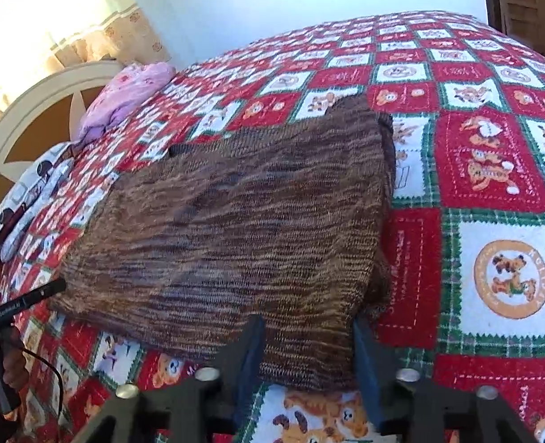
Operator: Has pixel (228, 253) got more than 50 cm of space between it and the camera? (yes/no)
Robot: no
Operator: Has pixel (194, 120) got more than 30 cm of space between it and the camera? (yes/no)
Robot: yes
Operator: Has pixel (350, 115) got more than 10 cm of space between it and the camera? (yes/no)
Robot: yes
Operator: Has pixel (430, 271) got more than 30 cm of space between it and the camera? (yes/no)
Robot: no
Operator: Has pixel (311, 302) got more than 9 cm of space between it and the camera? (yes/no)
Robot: yes
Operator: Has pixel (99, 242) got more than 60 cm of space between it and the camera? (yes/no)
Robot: no
